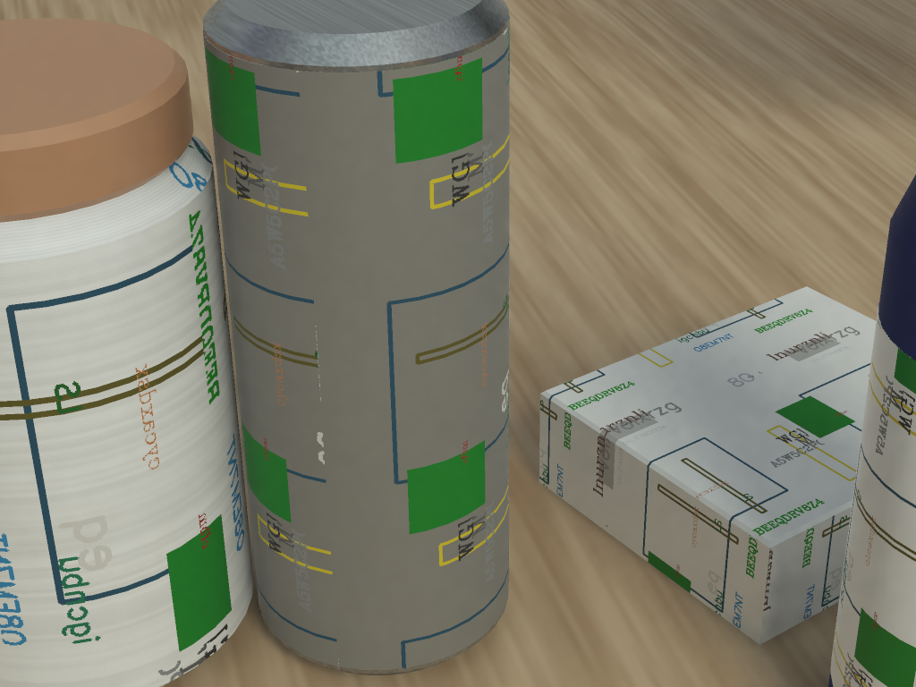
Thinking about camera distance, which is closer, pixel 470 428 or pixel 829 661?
pixel 470 428

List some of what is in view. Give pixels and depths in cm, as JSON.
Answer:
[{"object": "box", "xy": [725, 455], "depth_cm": 33.9}]

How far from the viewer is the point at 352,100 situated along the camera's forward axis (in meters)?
0.254

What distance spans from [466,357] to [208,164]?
2.32 inches

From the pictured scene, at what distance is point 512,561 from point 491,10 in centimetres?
13.4

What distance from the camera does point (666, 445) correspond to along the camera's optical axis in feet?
1.125

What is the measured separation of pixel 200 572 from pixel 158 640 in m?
0.015

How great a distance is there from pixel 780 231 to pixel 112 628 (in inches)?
10.76

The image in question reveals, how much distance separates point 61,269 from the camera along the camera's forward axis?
26.0cm

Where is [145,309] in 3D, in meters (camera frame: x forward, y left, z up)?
(0.272, 0.054, 0.006)

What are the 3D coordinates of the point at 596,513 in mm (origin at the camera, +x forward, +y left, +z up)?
(360, -31, -39)

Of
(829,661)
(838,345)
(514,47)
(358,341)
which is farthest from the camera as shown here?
(514,47)

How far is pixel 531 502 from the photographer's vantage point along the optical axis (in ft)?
1.215

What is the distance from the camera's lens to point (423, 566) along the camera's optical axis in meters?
0.302

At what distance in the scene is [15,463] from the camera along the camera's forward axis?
275 millimetres

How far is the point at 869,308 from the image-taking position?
45.0cm

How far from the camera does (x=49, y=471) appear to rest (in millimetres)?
277
